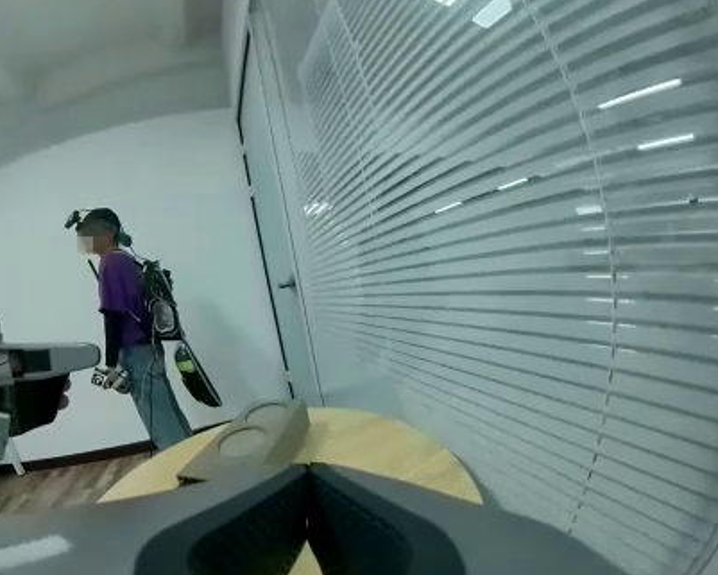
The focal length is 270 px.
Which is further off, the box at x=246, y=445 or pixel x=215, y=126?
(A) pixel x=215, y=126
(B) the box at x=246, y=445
A
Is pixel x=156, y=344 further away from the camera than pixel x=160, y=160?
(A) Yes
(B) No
B
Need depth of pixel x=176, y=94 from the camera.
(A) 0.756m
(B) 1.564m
B
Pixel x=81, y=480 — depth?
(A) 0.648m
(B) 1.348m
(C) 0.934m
C
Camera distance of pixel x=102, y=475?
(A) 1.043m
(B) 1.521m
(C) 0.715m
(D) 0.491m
A
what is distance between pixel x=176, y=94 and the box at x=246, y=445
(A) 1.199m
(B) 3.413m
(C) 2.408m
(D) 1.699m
C
